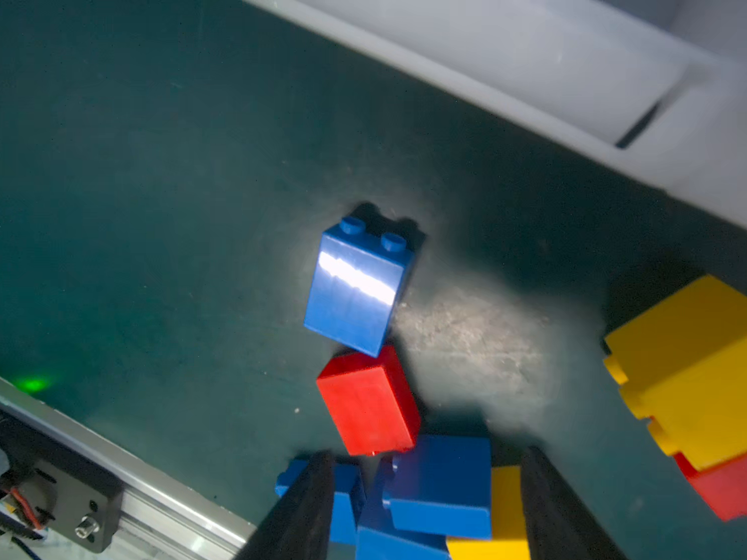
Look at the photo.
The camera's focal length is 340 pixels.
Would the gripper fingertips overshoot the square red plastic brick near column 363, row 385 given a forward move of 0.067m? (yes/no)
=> Yes
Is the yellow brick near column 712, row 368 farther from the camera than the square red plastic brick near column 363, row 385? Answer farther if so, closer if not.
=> Closer
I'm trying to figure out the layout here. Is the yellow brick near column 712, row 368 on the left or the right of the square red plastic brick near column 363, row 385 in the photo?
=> Right
